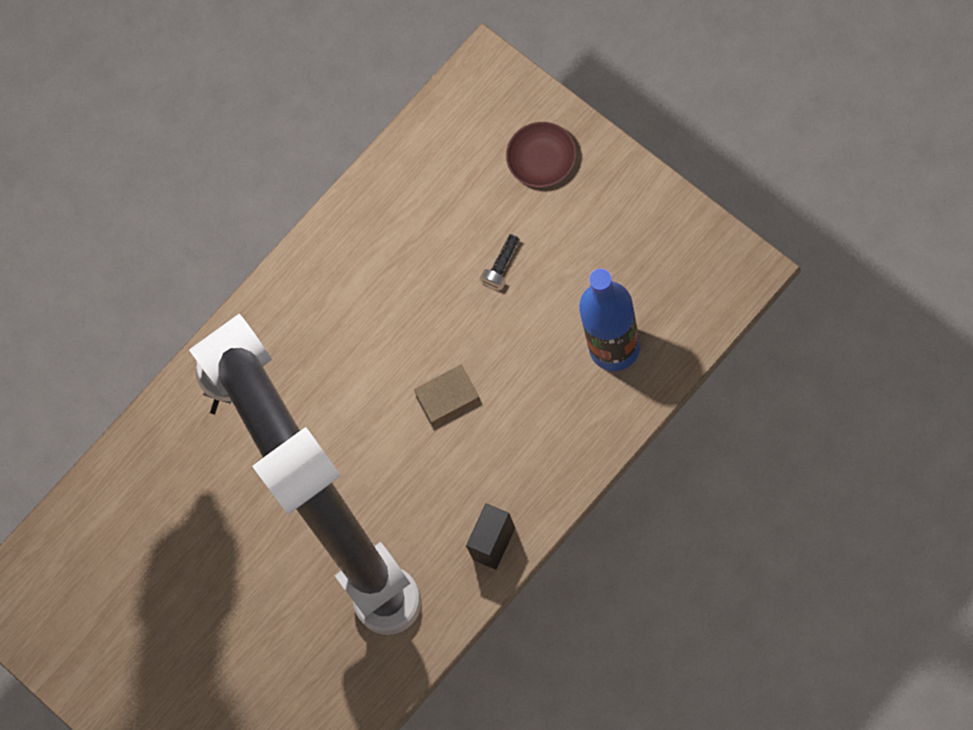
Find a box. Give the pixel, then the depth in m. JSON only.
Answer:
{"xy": [490, 536], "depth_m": 3.623}

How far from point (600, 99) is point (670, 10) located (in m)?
0.22

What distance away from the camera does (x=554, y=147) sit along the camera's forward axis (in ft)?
12.74

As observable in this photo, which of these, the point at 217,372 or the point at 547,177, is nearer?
the point at 217,372

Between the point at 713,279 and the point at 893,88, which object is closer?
the point at 713,279

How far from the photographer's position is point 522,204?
12.680ft

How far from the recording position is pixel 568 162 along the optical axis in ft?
12.68

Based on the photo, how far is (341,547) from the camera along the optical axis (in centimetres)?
330.5

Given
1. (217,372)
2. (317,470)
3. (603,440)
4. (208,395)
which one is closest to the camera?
(317,470)

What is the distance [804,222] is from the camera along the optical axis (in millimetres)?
4663

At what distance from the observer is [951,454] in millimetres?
4503

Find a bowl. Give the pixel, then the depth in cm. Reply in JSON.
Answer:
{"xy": [541, 154], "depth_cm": 388.2}

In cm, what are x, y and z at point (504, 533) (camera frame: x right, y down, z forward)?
(2.5, 24.0, 365.1)

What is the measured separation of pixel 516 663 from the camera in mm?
4478

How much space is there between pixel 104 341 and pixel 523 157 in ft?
3.88

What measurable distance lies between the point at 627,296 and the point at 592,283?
11.3cm

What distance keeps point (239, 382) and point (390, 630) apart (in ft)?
1.99

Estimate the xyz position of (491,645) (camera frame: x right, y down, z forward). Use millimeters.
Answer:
(9, 492, 4492)

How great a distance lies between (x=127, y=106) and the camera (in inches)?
192.29
